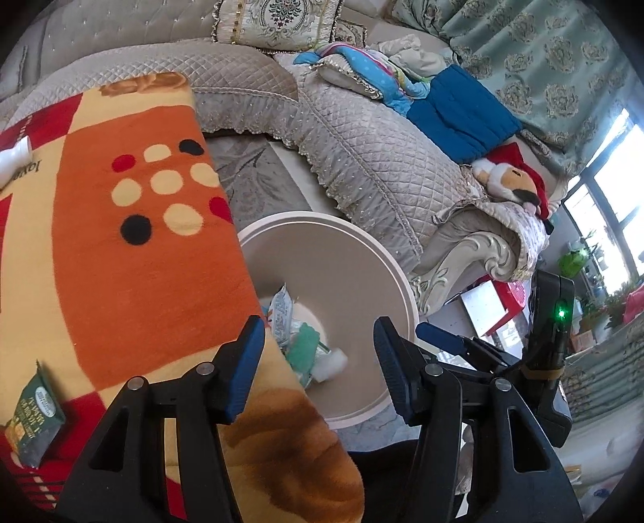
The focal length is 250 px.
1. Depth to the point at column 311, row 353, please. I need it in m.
The camera is 0.420 m from the point at column 311, row 353.
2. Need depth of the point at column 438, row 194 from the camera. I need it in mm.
The camera is 605 mm from the point at column 438, row 194.
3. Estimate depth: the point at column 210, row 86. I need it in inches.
The camera is 27.3 in from the point at column 210, row 86.
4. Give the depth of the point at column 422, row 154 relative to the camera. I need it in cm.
It's about 65.5 cm away.
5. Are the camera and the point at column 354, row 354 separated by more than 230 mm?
Yes.
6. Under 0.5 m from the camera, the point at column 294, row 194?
No.
